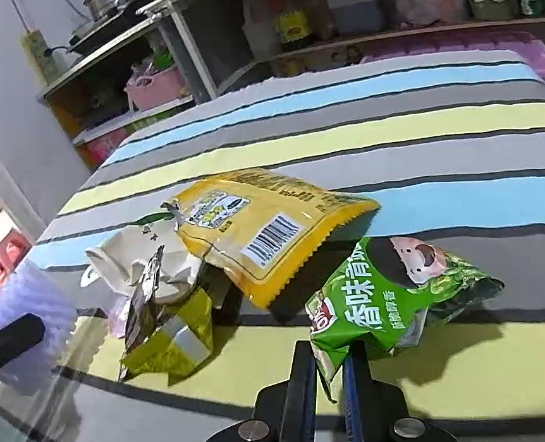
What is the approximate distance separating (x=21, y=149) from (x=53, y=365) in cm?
135.0

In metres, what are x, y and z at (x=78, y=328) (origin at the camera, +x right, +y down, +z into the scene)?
(-0.152, 0.078, 0.264)

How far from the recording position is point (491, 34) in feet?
2.952

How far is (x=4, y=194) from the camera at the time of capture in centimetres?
122.9

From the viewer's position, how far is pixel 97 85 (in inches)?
52.46

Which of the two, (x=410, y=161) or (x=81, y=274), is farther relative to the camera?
(x=81, y=274)

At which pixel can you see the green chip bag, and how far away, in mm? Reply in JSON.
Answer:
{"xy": [391, 300], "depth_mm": 115}

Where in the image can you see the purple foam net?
(24,293)

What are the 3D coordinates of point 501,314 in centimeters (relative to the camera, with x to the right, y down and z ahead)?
(9.7, 3.9, 14.1)

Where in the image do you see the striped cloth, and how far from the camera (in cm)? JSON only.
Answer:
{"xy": [453, 136], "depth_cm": 25.5}

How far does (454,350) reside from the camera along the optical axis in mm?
139

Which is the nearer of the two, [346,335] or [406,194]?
[346,335]

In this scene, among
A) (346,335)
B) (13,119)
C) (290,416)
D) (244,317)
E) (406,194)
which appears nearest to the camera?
(290,416)

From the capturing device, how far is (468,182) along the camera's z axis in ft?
0.696

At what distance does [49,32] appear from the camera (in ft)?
4.117

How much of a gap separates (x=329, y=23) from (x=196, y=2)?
1.368ft

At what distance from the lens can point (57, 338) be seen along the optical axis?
210 mm

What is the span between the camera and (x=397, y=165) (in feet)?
0.833

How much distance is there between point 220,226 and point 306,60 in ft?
3.852

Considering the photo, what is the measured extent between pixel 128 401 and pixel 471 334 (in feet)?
0.589
